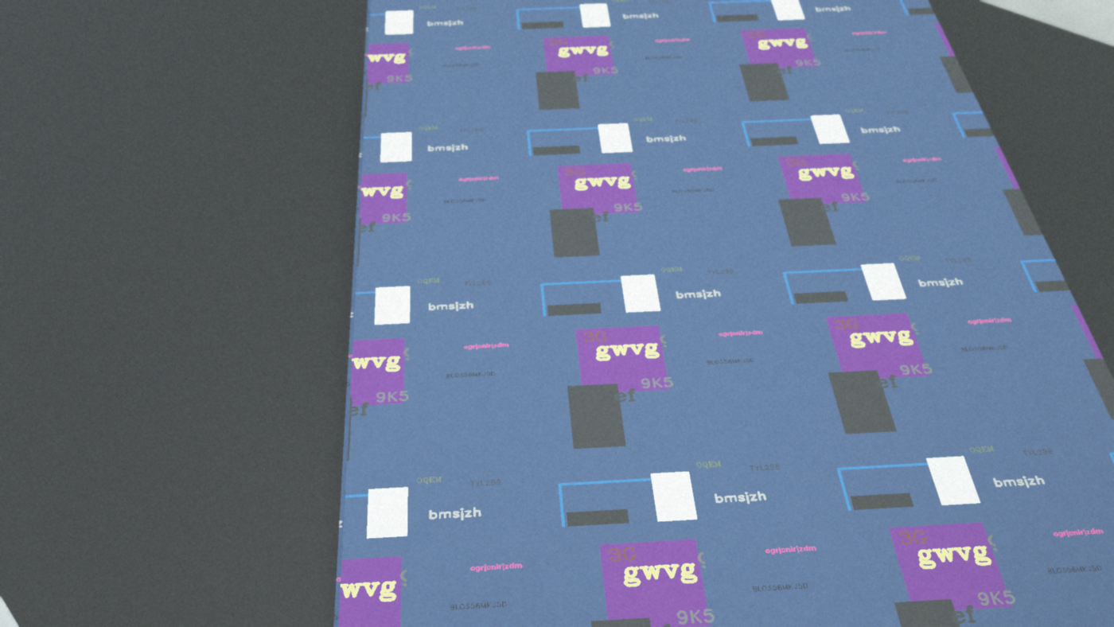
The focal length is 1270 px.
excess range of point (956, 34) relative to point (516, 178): 82mm
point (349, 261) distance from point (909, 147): 145mm
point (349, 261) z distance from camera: 325mm
